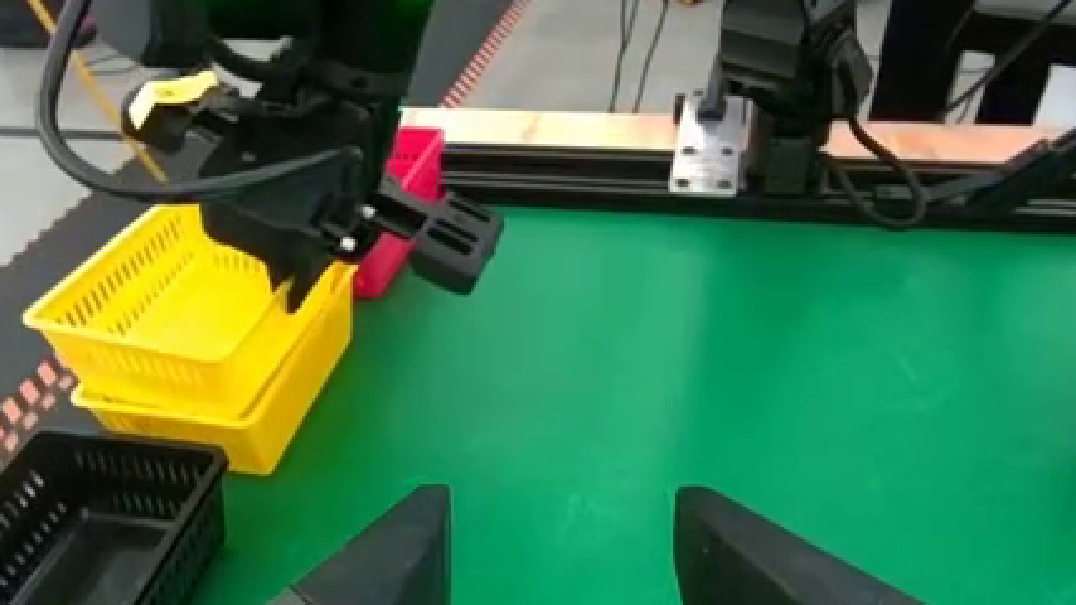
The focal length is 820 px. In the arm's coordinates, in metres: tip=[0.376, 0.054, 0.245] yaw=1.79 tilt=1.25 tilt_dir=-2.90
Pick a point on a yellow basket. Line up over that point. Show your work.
Yellow basket: pixel (142, 308)
Where the gripper would land: below the picture
Offset right in the picture ≈ -0.235 m
Offset up in the picture ≈ 0.344 m
Picture right, in the arm's axes = (cos(yaw), sin(yaw)) = (cos(1.79), sin(1.79)) = (-0.217, 0.976)
Picture up, in the arm's axes = (-sin(yaw), cos(yaw)) = (-0.976, -0.217)
Move = offset right × picture right + offset up × picture up = -0.235 × (-0.217, 0.976) + 0.344 × (-0.976, -0.217) = (-0.285, -0.304) m
New position = tip + move = (0.376, 0.054) + (-0.285, -0.304) = (0.091, -0.250) m
Length of the move = √((-0.285)² + (-0.304)²) = 0.417 m
Lined up already (within 0.02 m)? 0.417 ≥ 0.02, so no
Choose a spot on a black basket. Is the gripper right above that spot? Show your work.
Black basket: pixel (41, 598)
Where the gripper would land: below the picture
Offset right in the picture ≈ -0.253 m
Offset up in the picture ≈ 0.178 m
Picture right, in the arm's axes = (cos(yaw), sin(yaw)) = (cos(1.79), sin(1.79)) = (-0.217, 0.976)
Picture up, in the arm's axes = (-sin(yaw), cos(yaw)) = (-0.976, -0.217)
Move = offset right × picture right + offset up × picture up = -0.253 × (-0.217, 0.976) + 0.178 × (-0.976, -0.217) = (-0.119, -0.286) m
New position = tip + move = (0.376, 0.054) + (-0.119, -0.286) = (0.257, -0.232) m
Length of the move = √((-0.119)² + (-0.286)²) = 0.310 m
Lined up (within 0.02 m)? 0.310 ≥ 0.02, so no
